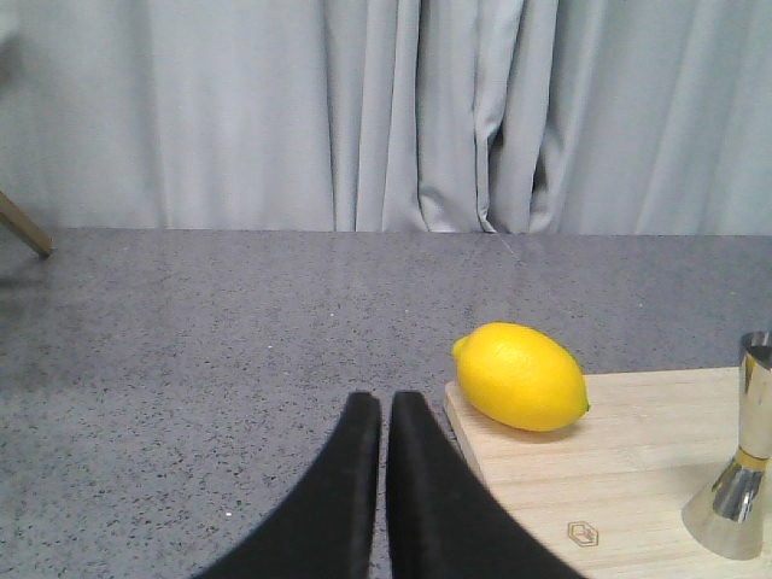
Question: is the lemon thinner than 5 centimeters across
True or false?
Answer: false

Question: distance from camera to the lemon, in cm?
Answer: 36.8 centimeters

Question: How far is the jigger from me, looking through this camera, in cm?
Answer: 31.4 centimeters

